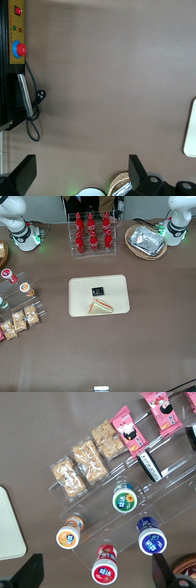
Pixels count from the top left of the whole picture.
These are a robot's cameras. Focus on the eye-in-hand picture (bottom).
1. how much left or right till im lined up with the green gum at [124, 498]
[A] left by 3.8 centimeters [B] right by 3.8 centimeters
B
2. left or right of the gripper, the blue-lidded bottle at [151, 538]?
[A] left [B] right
B
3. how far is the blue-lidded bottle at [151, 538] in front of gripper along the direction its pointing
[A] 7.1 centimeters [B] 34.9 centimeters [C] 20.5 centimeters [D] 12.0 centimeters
C
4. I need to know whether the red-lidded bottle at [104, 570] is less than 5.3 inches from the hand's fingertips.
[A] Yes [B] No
B
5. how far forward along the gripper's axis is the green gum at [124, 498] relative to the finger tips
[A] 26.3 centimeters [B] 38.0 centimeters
A
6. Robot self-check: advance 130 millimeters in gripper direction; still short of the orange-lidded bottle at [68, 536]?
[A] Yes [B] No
A
